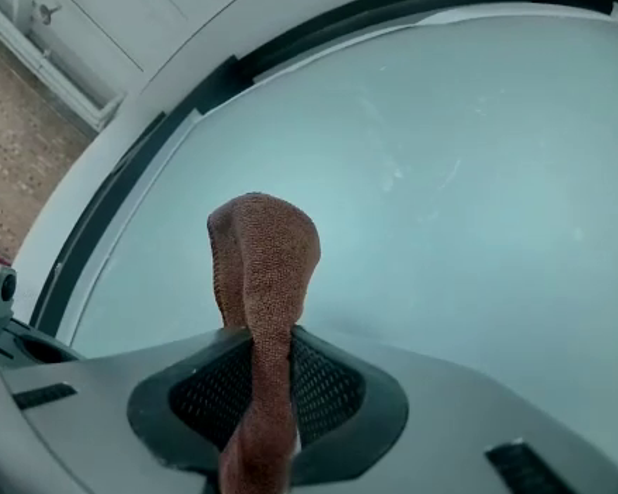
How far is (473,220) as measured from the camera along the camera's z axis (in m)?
0.155

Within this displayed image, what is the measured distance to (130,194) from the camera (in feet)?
1.862

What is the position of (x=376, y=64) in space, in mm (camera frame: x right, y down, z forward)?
(151, -362, 339)

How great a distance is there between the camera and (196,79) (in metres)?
1.098

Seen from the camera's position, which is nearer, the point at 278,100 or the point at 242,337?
the point at 242,337

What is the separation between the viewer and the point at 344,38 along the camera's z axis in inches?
28.85

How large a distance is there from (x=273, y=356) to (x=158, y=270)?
33.9cm

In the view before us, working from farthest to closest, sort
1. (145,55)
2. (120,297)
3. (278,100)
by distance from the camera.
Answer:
1. (145,55)
2. (278,100)
3. (120,297)

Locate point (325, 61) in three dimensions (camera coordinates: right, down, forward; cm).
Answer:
(6.4, -50.2, 46.2)

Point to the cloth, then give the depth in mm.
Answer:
(265,270), 99 mm

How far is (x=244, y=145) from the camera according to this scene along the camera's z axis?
40.4 centimetres

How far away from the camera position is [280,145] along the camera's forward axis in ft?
1.097

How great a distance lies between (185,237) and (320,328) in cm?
29.0

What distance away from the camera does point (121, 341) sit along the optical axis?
0.915ft

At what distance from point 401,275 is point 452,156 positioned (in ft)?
0.436

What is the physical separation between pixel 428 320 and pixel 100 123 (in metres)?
2.886

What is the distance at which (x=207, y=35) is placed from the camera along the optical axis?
2.737 feet

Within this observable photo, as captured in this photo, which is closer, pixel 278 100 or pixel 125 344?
pixel 125 344

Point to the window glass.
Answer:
(487, 162)
